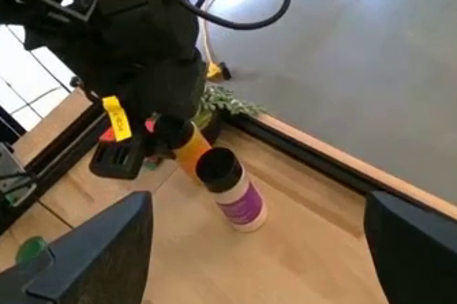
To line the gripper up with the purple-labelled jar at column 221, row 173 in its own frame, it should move 0.3 inches left and 5.9 inches down.
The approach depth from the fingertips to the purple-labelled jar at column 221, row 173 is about 13.0 inches.
